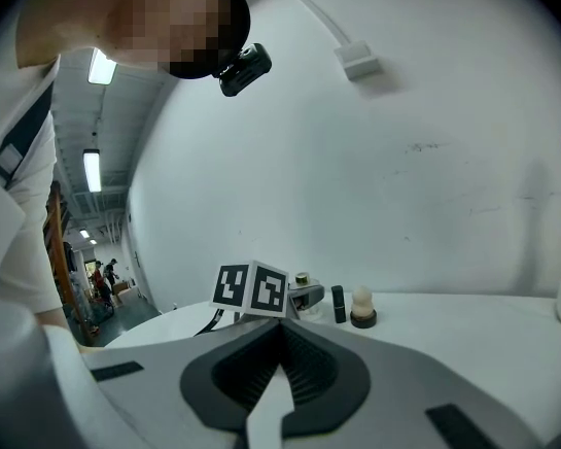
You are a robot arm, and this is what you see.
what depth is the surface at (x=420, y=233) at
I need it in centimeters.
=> 26.6 centimeters
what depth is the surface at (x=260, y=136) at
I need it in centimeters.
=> 46.4 centimeters
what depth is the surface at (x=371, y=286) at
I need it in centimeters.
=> 33.2 centimeters
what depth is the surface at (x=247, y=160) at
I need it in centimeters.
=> 50.5 centimeters
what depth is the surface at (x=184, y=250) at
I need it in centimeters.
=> 87.1 centimeters
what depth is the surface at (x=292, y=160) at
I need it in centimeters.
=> 41.6 centimeters
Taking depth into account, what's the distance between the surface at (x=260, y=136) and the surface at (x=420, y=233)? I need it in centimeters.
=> 50.6 centimeters
